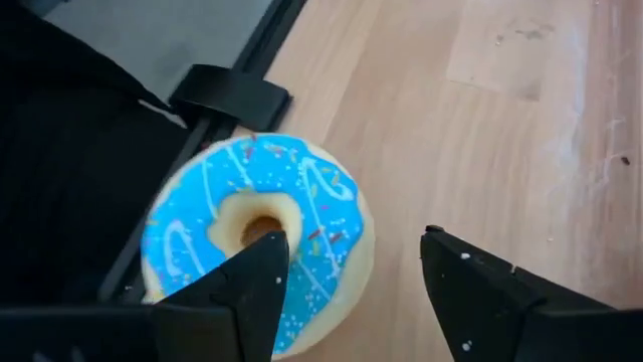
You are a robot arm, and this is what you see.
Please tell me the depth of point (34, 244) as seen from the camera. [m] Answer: 0.135 m
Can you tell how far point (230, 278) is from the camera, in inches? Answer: 2.7 in
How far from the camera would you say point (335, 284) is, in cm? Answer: 9.4 cm
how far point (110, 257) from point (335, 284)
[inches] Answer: 3.8 in
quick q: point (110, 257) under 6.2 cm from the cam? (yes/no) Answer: no
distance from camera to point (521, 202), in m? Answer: 0.130 m
